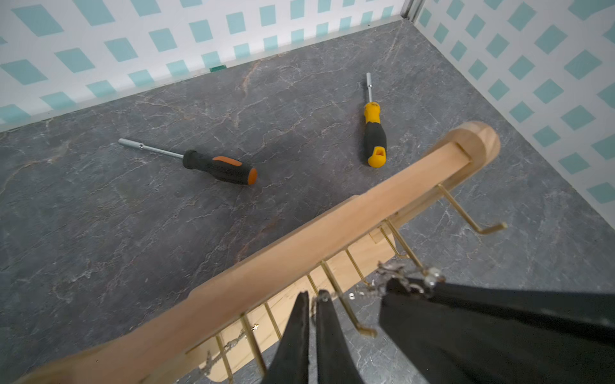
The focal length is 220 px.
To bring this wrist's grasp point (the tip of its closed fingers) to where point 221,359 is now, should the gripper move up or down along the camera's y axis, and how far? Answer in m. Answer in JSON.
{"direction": "down", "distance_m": 0.113}

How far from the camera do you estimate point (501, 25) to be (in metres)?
0.41

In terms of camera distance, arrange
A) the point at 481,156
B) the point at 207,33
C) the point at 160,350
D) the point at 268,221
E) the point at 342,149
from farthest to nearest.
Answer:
the point at 207,33 > the point at 342,149 > the point at 268,221 > the point at 481,156 > the point at 160,350

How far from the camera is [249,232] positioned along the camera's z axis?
276 mm

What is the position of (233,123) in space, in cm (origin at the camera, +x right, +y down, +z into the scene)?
(-12.2, -9.2, 34.0)

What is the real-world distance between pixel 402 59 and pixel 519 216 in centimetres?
33.9

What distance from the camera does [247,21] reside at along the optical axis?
38.6 centimetres

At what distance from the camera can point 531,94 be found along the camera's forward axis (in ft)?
1.33

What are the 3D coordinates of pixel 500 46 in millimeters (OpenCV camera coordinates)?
(373, -256, 419)

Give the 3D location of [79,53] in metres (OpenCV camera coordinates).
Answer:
(-0.329, -0.177, 0.306)

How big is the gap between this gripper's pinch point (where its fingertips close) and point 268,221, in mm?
197

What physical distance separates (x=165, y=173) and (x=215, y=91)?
0.505 feet

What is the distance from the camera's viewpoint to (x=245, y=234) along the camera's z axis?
275 millimetres

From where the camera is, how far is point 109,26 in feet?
0.99

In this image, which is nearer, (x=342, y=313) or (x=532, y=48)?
(x=342, y=313)

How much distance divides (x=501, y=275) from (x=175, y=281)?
409mm

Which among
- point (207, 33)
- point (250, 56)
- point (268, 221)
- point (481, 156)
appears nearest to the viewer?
point (481, 156)

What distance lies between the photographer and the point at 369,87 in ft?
1.28

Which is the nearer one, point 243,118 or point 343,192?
point 343,192

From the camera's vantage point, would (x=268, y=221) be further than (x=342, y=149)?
No

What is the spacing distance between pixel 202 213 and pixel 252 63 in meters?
0.27

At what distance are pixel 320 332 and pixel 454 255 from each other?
29.2 centimetres

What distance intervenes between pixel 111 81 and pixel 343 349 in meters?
0.49

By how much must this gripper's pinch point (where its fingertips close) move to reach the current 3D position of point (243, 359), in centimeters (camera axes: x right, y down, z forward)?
(-6.8, 11.5, 12.4)

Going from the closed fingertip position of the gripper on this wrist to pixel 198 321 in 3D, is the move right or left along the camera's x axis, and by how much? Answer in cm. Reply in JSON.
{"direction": "left", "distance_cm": 4.4}

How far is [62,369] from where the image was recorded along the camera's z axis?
77 mm

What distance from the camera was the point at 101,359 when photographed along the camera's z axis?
7.8 cm
